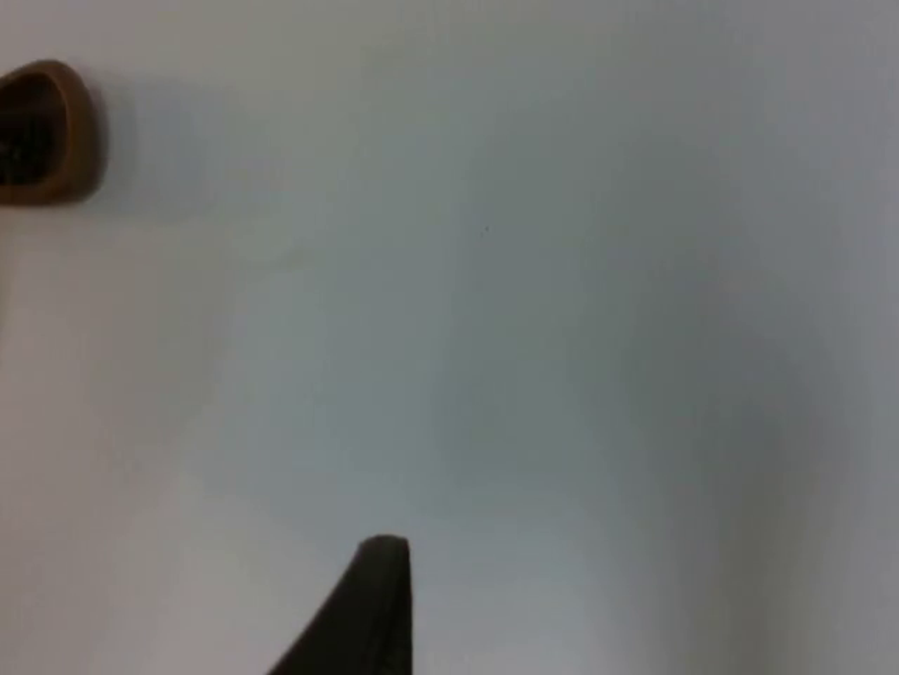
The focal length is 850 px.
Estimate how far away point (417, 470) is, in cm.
38.6
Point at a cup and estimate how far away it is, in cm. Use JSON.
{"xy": [44, 131], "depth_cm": 43.4}
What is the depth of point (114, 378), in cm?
41.7
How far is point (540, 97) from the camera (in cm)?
40.9
